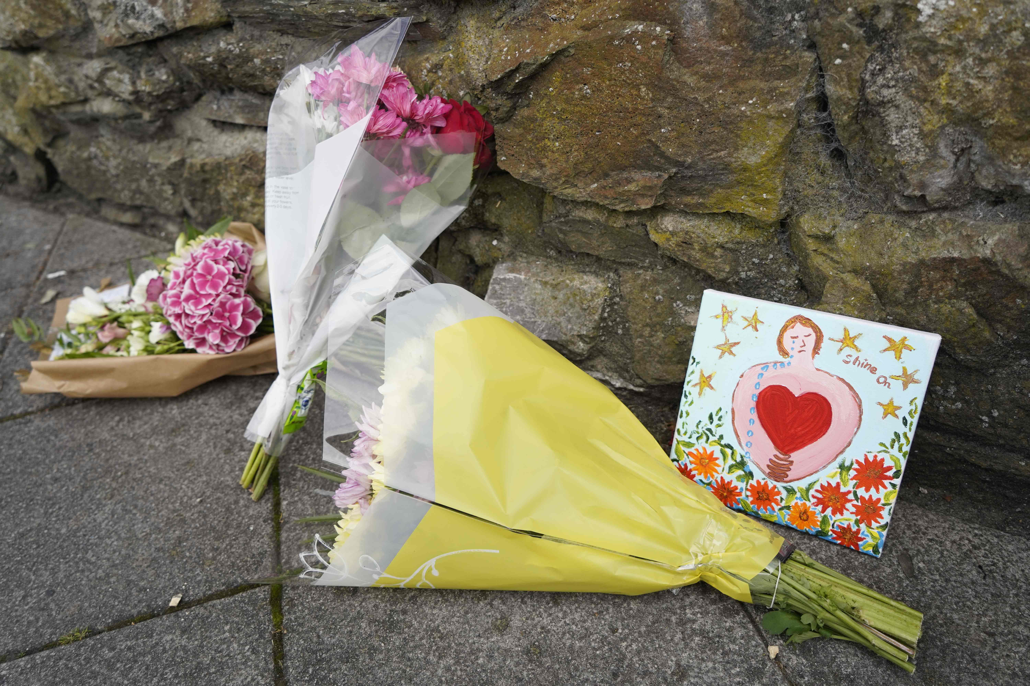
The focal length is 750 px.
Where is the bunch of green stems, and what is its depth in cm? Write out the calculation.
Location: (836, 608)
Opposite edges: (756, 577), (917, 641)
Apparent size = sqrt((917 - 756)^2 + (641 - 577)^2) = 173 px
Real size: about 13.2 cm
Distance = focal length * real size / apparent size = 750 * 13.2 / 173 = 57.2 cm
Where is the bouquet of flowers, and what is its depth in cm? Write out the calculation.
Location: (536, 483)
Opposite edges: (330, 396), (917, 638)
Apparent size = sqrt((917 - 330)^2 + (638 - 396)^2) = 635 px
Real size: about 49.0 cm
Distance = focal length * real size / apparent size = 750 * 49.0 / 635 = 57.9 cm
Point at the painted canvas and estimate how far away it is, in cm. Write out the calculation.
Location: (801, 415)
Opposite edges: (692, 350), (900, 475)
Apparent size = sqrt((900 - 692)^2 + (475 - 350)^2) = 243 px
Real size: about 20.4 cm
Distance = focal length * real size / apparent size = 750 * 20.4 / 243 = 63.0 cm
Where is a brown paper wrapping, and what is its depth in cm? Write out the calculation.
Location: (149, 365)
Opposite edges: (22, 392), (271, 334)
Apparent size = sqrt((271 - 22)^2 + (392 - 334)^2) = 256 px
Real size: about 28.1 cm
Distance = focal length * real size / apparent size = 750 * 28.1 / 256 = 82.3 cm
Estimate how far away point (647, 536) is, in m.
0.587
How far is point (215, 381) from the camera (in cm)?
86.9
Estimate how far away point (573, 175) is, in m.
0.695
